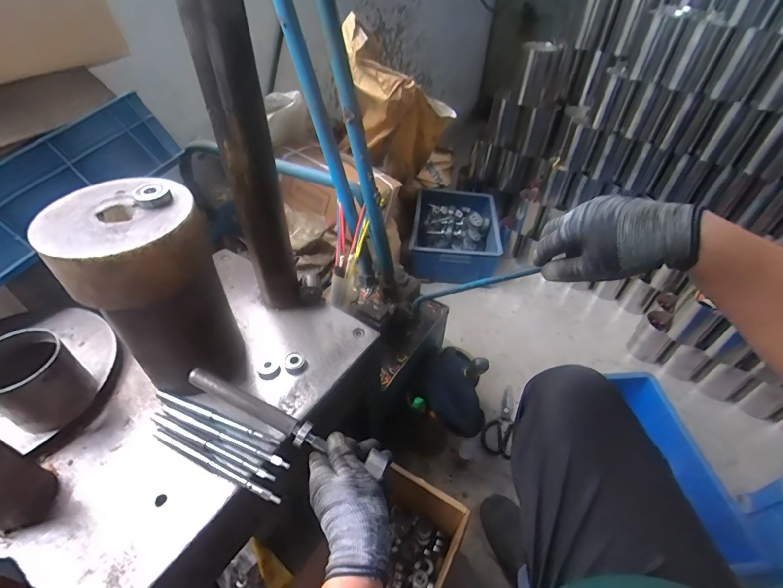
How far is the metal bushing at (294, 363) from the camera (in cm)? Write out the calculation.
Opposite edges: (284, 363), (307, 363)
True span: about 3.4 cm
Apparent span = 307 - 284 = 23 px
Focal length: about 390 px
Depth = focal length * true span / apparent span = 390 * 3.4 / 23 = 57.7 cm
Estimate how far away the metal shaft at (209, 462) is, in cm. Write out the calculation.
Opposite edges: (153, 432), (279, 503)
True span: about 17.1 cm
Apparent span = sqrt((279 - 153)^2 + (503 - 432)^2) = 145 px
Depth = focal length * true span / apparent span = 390 * 17.1 / 145 = 46.0 cm
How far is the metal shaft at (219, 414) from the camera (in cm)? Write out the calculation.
Opposite edges: (160, 391), (281, 441)
True span: about 16.9 cm
Apparent span = sqrt((281 - 160)^2 + (441 - 391)^2) = 131 px
Depth = focal length * true span / apparent span = 390 * 16.9 / 131 = 50.3 cm
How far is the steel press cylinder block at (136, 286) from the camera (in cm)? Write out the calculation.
Opposite edges: (114, 179), (180, 394)
True span: about 27.9 cm
Apparent span = sqrt((180 - 114)^2 + (394 - 179)^2) = 225 px
Depth = focal length * true span / apparent span = 390 * 27.9 / 225 = 48.4 cm
